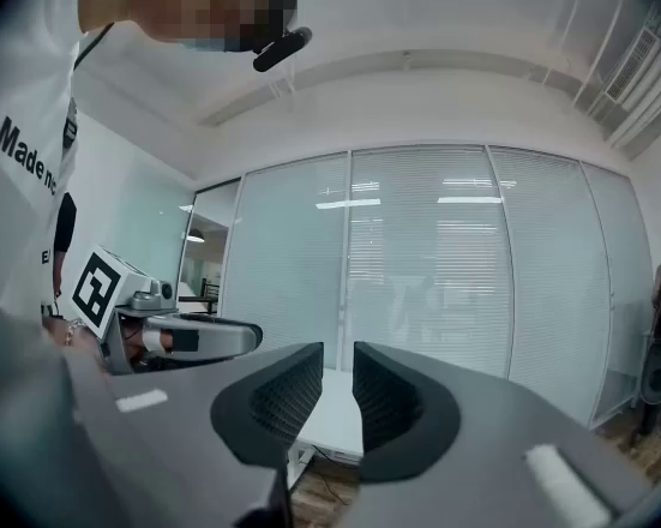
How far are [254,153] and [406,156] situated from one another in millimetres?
1916

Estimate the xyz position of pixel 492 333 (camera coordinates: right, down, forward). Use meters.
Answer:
(1.141, 0.506, 0.970)

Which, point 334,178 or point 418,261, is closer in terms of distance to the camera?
point 418,261

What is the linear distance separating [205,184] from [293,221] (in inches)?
75.32

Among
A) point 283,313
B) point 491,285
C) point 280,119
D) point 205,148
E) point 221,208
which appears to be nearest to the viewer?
point 491,285

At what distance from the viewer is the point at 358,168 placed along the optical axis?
1.560 metres

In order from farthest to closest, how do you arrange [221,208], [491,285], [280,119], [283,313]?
[221,208], [280,119], [283,313], [491,285]

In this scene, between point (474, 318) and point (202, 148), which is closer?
point (474, 318)

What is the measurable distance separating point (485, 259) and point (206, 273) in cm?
352.0

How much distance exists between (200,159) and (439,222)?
3965 millimetres

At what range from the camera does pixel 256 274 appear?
176.5 centimetres

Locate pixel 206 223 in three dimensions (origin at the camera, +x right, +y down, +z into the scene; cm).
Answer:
(-210.7, -66.5, 274.4)

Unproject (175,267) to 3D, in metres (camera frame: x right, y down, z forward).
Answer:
(-2.405, 0.062, 2.371)

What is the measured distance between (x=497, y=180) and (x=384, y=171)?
3.311ft

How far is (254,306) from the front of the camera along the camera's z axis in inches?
67.30

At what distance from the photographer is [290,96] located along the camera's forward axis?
2164 millimetres

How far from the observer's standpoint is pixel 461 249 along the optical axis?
1.151 metres

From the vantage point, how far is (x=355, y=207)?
1500 millimetres

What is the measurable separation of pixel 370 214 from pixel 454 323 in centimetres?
106.3

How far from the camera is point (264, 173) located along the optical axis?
1998mm

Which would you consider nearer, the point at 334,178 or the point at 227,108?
the point at 334,178

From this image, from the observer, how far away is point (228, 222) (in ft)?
7.684

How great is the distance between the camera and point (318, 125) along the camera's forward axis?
1829 millimetres
